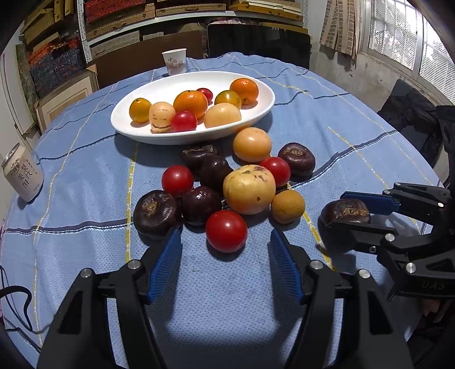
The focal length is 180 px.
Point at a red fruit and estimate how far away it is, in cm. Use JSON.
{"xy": [226, 231], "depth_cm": 11.0}
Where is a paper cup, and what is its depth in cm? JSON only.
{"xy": [174, 58], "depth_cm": 37.8}
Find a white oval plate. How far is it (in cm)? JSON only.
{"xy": [166, 88], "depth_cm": 29.8}
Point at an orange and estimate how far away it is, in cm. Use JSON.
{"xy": [245, 87], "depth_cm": 22.9}
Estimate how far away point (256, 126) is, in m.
0.23
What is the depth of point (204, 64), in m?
0.50
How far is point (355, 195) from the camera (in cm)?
12.6
